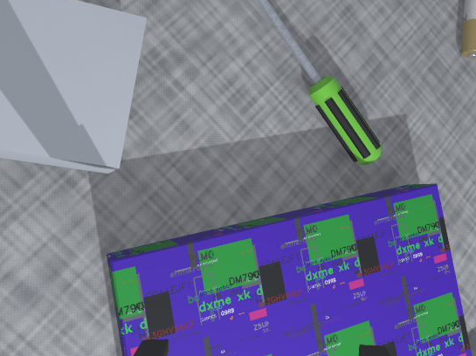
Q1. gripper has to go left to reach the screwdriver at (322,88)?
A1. No.

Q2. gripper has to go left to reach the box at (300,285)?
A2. No.

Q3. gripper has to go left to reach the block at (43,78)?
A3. Yes.

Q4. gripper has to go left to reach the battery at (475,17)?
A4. No.

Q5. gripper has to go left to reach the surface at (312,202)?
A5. No.

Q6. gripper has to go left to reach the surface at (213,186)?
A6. Yes.

